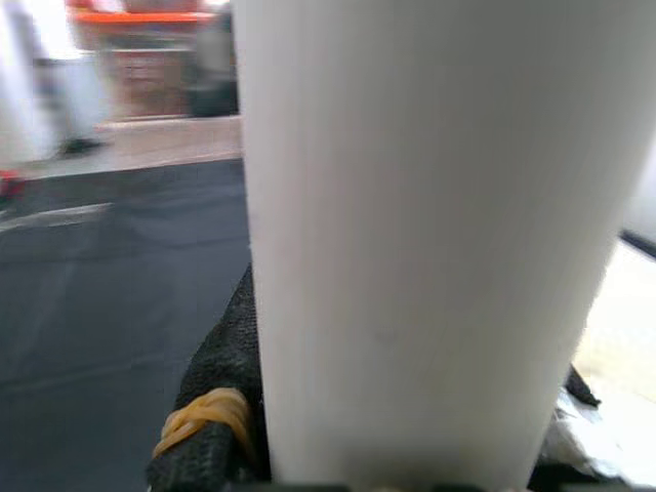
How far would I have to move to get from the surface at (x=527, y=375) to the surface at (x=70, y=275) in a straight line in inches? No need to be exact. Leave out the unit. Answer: 20
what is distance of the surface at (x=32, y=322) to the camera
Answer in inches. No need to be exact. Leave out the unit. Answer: 15
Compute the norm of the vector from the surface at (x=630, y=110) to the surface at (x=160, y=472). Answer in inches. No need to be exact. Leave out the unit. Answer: 3
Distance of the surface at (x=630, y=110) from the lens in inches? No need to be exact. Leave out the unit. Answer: 2
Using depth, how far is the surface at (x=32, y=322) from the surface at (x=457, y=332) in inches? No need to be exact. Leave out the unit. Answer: 17
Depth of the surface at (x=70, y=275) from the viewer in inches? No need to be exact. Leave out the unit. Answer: 18
